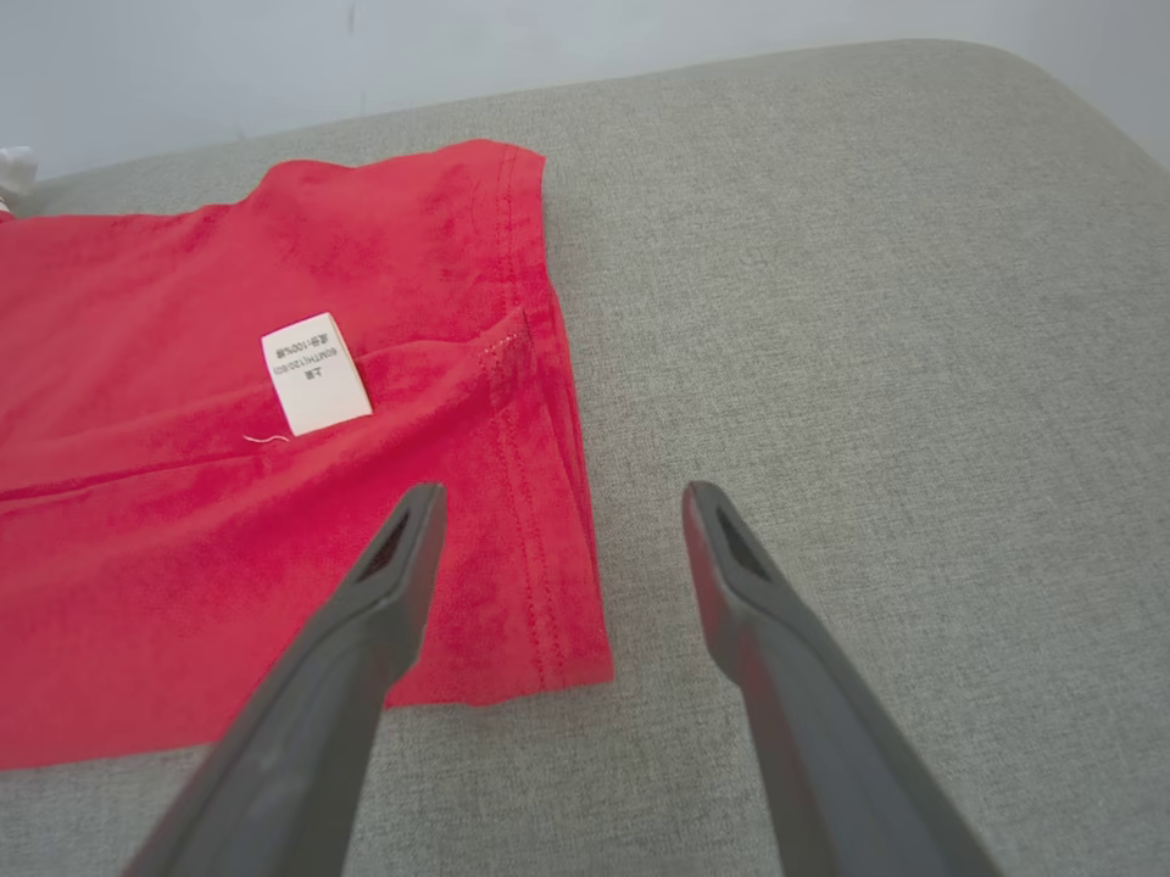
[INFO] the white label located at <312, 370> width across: 2.5 centimetres
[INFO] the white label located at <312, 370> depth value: 17.7 centimetres
